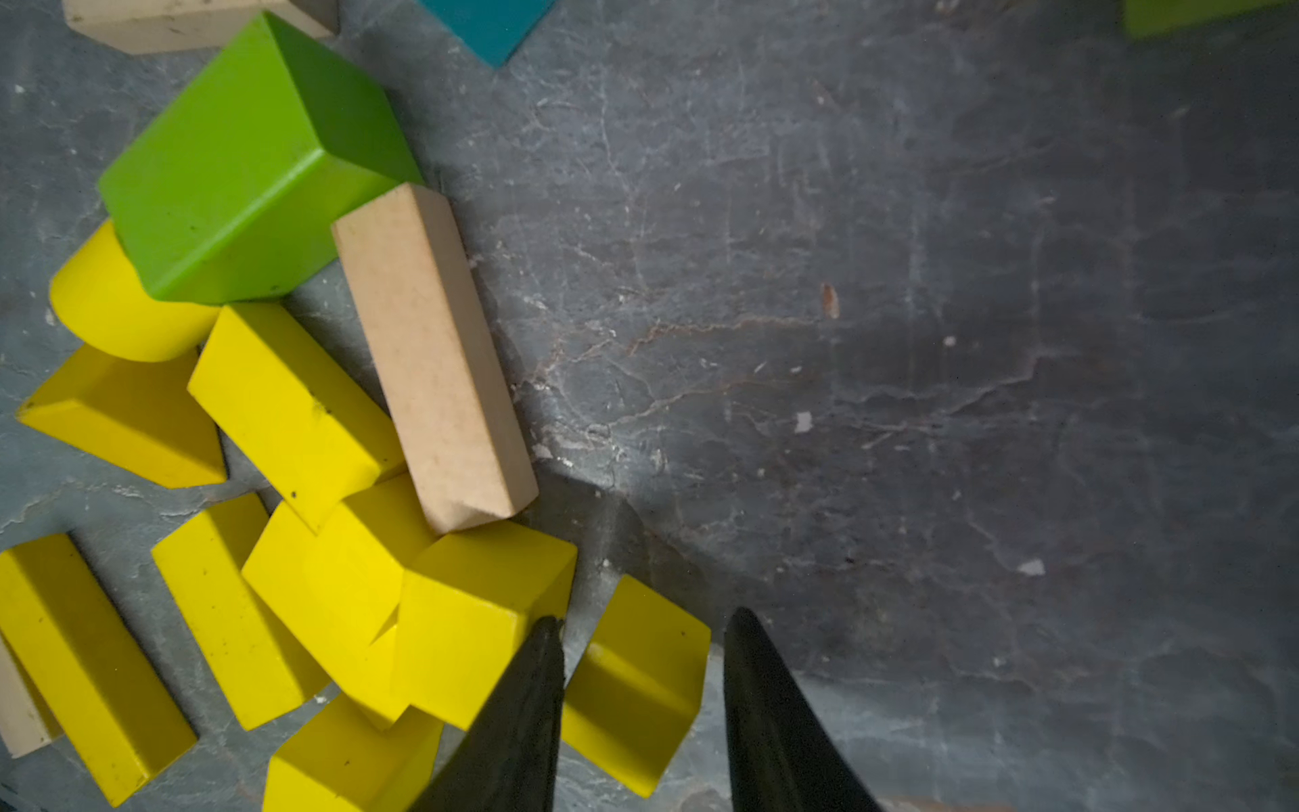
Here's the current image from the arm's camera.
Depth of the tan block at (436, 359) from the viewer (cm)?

10.7 centimetres

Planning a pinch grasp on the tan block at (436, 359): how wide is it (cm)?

2.8 centimetres

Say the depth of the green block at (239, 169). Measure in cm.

9.4 centimetres

